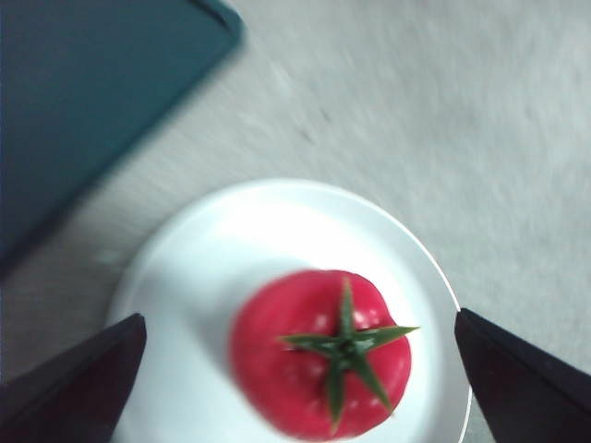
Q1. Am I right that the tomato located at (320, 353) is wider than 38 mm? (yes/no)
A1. Yes.

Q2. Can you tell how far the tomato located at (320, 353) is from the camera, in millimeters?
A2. 167 mm.

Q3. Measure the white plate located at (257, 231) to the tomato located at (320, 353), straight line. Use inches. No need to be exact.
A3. 4 in.

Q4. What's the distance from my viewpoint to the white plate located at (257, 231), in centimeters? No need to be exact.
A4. 25 cm.

